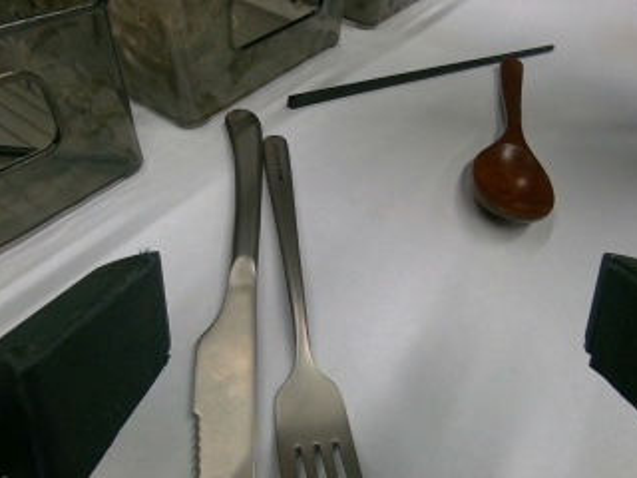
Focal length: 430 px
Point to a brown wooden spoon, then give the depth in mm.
(x=512, y=180), 205 millimeters
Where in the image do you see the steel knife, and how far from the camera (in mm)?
(x=227, y=329), 161 millimeters
